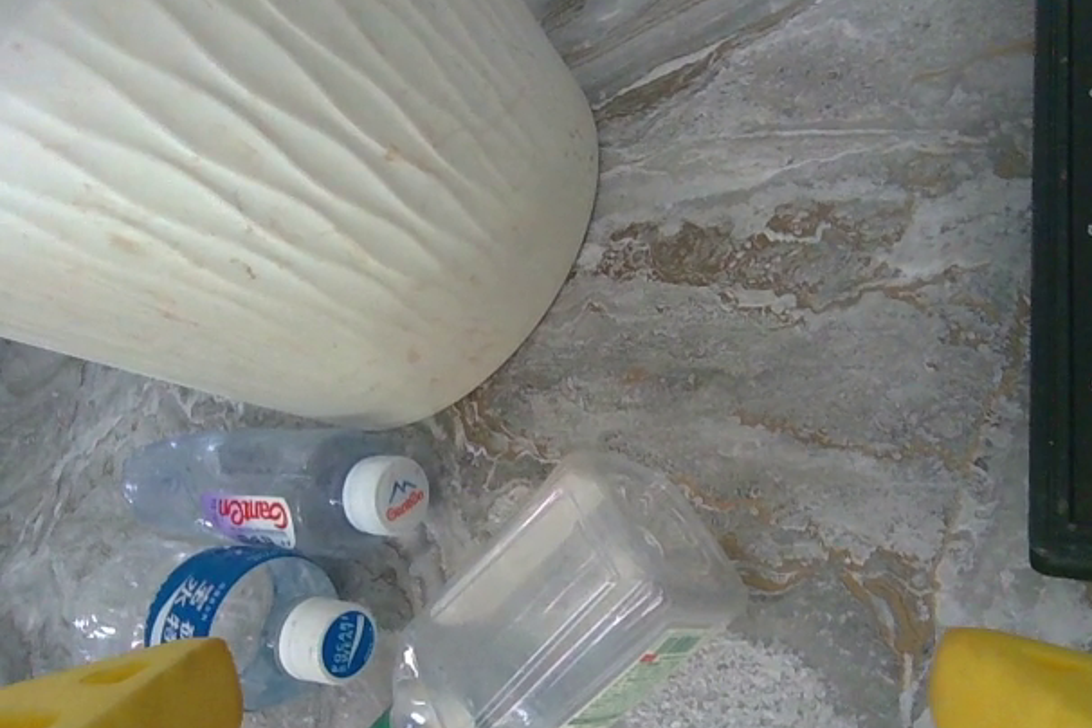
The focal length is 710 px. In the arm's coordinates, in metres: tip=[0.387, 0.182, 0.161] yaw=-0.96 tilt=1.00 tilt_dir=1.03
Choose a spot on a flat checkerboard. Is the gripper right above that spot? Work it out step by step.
Flat checkerboard: at (1080, 328)
Spot straight below the gripper: (848, 693)
Offset right in the picture ≈ 0.076 m
Offset up in the picture ≈ 0.075 m
Picture right, in the arm's axes = (cos(yaw), sin(yaw)) = (cos(-0.96), sin(-0.96)) = (0.574, -0.819)
Picture up, in the arm's axes = (-sin(yaw), cos(yaw)) = (0.819, 0.574)
Move = offset right * picture right + offset up * picture up = 0.076 * (0.574, -0.819) + 0.075 * (0.819, 0.574) = (0.105, -0.019) m
New position = tip + move = (0.387, 0.182) + (0.105, -0.019) = (0.492, 0.163) m
Distance to move = sqrt(0.105^2 + (-0.019)^2) = 0.107 m
Lined up (within 0.02 m)? 0.107 >= 0.02, so no
